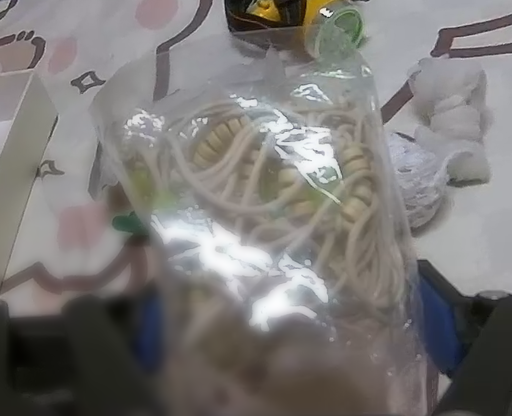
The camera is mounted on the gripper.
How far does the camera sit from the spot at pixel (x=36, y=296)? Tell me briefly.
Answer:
About 13.5 inches from the camera.
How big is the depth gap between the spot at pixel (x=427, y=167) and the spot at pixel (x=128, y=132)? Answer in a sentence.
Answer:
Depth difference is 5.3 inches.
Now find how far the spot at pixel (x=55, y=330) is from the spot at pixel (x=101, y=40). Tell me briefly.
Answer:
Best guess: 17.2 inches.
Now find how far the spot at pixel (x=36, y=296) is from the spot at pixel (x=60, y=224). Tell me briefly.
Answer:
Roughly 2.2 inches.
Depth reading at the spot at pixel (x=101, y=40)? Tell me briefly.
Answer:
Looks like 18.9 inches.
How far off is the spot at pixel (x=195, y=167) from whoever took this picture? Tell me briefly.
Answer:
Close to 5.2 inches.
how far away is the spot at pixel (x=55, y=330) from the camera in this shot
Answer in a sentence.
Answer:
The depth is 3.7 inches.
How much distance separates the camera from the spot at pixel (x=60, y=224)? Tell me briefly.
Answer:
14.6 inches or so.
